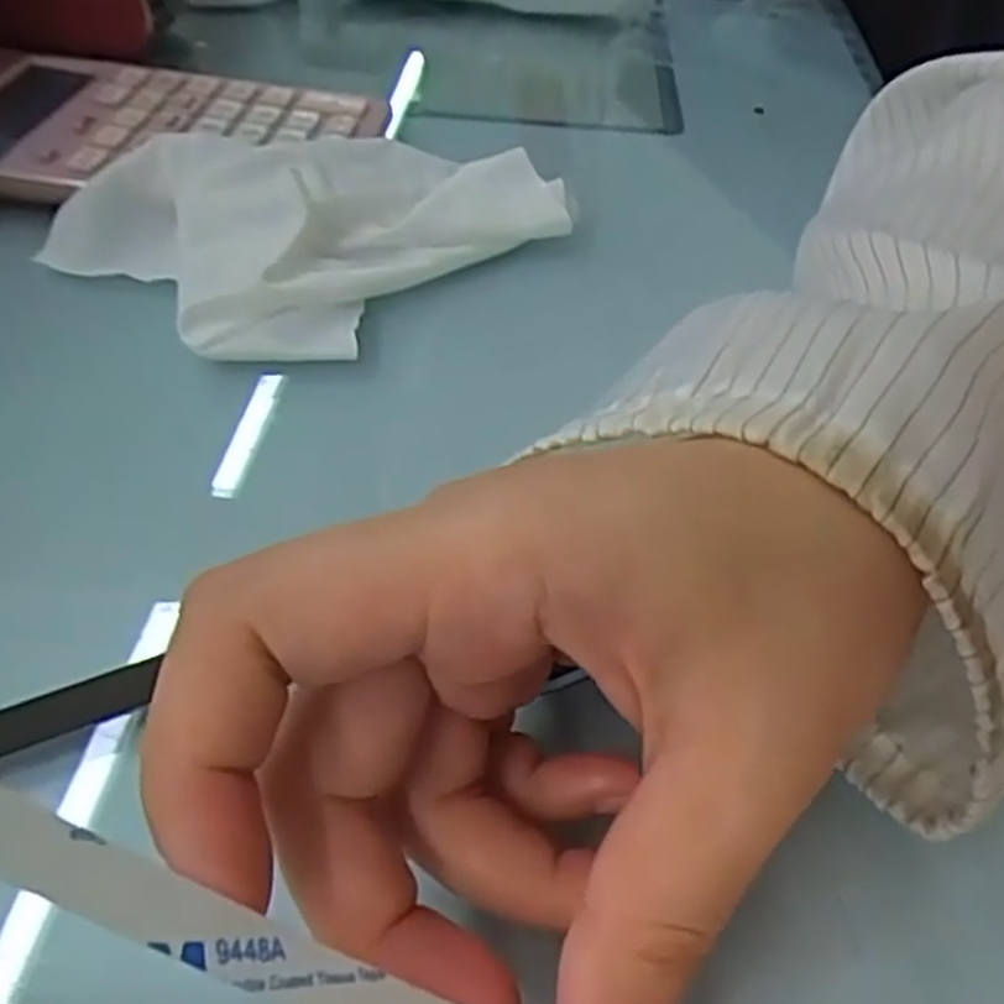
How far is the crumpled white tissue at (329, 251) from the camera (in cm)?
32.7
